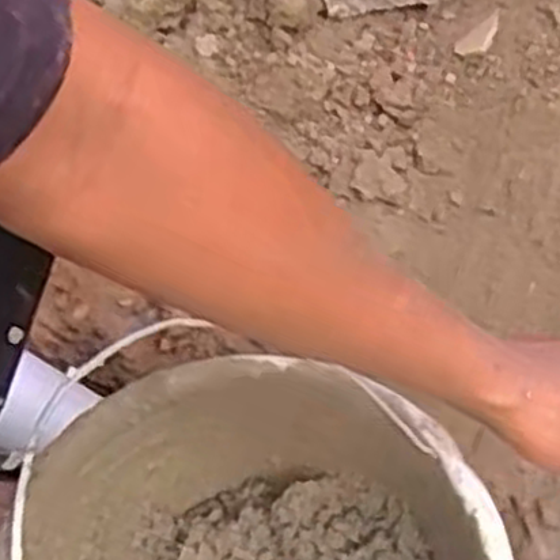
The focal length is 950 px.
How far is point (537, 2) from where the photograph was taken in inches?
28.18

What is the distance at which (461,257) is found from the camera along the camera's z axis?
2.445 feet

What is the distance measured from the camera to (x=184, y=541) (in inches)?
25.95

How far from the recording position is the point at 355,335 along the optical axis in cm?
41.6

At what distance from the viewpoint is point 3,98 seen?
0.938 ft

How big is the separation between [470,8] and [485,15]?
0.02 m

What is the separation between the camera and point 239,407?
61.6 centimetres

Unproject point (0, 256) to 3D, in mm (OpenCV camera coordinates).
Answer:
(-133, -11, 483)

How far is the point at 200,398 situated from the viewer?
0.61 metres

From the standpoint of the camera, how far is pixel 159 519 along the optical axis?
2.169 ft

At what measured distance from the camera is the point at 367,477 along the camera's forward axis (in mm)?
637

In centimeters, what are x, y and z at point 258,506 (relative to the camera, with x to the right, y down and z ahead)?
(-1.3, 15.9, 66.9)

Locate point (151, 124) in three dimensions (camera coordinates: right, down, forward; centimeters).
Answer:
(-4.2, -5.3, 33.4)
